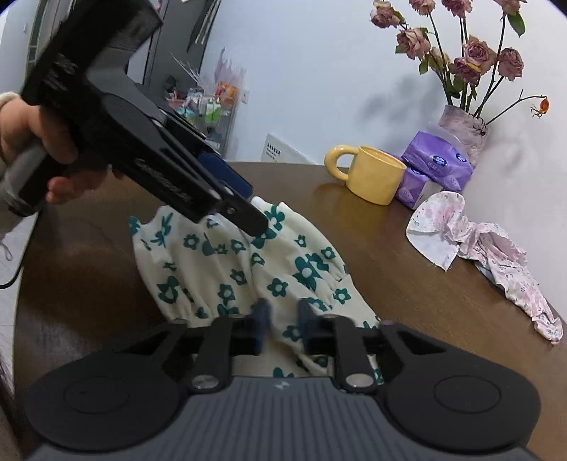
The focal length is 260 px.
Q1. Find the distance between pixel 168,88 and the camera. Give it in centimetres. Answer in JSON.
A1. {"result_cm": 203.6}

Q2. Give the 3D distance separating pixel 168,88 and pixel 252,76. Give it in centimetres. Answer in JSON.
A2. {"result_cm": 122.3}

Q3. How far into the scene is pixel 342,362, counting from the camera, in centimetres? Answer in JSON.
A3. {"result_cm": 6.6}

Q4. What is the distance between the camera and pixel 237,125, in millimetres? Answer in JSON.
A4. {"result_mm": 1571}

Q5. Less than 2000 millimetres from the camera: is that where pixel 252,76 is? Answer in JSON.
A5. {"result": true}

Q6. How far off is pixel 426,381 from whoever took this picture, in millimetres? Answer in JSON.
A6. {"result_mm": 50}

